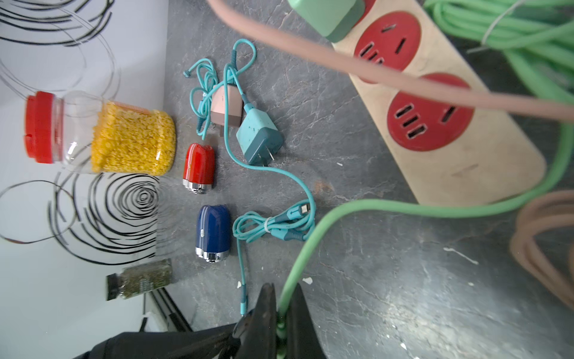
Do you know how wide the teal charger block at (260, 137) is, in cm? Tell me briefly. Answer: roughly 4.4 centimetres
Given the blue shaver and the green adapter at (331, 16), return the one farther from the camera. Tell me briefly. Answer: Looks like the blue shaver.
